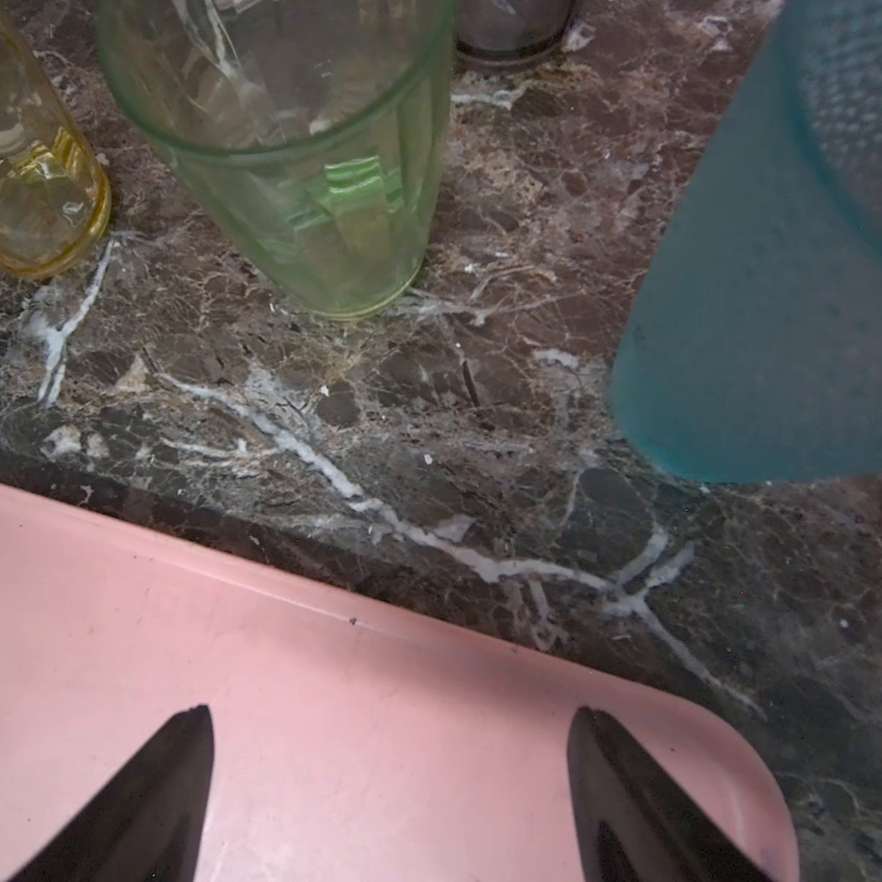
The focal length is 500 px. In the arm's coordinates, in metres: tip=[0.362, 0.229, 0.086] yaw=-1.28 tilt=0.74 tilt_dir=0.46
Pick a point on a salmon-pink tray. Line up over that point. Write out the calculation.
Salmon-pink tray: pixel (395, 724)
Spot straight below the gripper: (412, 682)
Offset right in the image: about -0.006 m
Offset up in the image: about -0.012 m
Image right, in the arm's axes = (cos(yaw), sin(yaw)) = (cos(-1.28), sin(-1.28)) = (0.287, -0.958)
Image up, in the arm's axes = (-sin(yaw), cos(yaw)) = (0.958, 0.287)
Move = offset right * image right + offset up * image up = -0.006 * (0.287, -0.958) + (-0.012) * (0.958, 0.287) = (-0.013, 0.002) m
Target = tip + move = (0.362, 0.229) + (-0.013, 0.002) = (0.349, 0.231) m
Length of the move = sqrt((-0.013)^2 + 0.002^2) = 0.013 m
Already lined up (within 0.02 m)? 0.013 < 0.02, so yes
